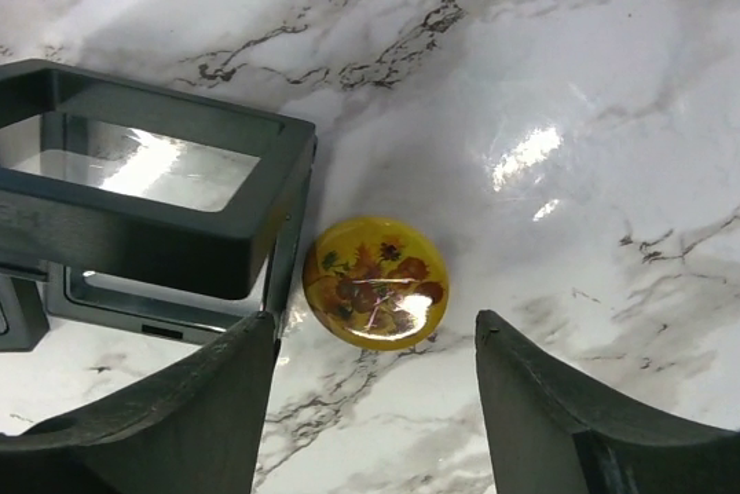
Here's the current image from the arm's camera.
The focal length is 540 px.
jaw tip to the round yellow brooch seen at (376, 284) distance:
0.013m
